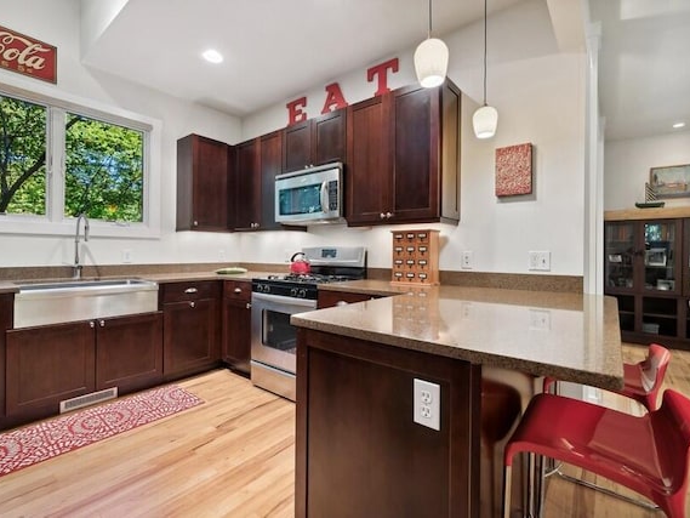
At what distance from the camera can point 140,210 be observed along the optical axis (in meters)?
3.49

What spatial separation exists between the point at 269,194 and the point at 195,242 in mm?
1079

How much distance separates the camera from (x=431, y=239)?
97.7 inches

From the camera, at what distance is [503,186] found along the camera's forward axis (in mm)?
2293

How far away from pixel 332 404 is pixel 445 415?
16.3 inches

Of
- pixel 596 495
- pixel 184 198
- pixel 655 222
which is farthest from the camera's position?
pixel 655 222

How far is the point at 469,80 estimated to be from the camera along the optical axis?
99.1 inches

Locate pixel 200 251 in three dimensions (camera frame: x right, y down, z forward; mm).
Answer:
(-1623, -82, 3900)

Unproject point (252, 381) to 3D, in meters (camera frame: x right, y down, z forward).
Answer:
(-0.80, 1.06, 3.00)

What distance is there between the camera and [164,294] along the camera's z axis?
2.97 metres

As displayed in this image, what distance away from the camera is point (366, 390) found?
3.62 ft

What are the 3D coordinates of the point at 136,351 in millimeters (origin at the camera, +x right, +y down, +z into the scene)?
(-1679, 742, 2788)

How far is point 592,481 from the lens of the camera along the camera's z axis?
181 centimetres

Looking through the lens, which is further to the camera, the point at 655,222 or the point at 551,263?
the point at 655,222

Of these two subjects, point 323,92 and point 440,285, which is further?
point 323,92

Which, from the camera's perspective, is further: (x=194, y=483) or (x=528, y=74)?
(x=528, y=74)

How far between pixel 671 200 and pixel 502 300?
15.2ft

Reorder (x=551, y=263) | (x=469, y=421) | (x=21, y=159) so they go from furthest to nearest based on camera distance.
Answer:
1. (x=21, y=159)
2. (x=551, y=263)
3. (x=469, y=421)

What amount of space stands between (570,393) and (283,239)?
2840mm

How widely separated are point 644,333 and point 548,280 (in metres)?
3.36

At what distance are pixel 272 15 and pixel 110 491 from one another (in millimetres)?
2963

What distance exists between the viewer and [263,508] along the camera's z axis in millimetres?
1590

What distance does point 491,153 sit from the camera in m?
2.39
